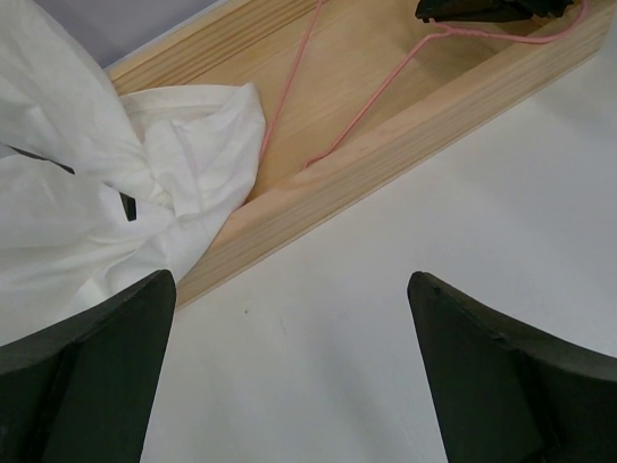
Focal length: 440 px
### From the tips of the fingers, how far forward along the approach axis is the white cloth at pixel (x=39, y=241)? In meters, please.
roughly 0.089 m

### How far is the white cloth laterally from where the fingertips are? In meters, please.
left 0.163 m

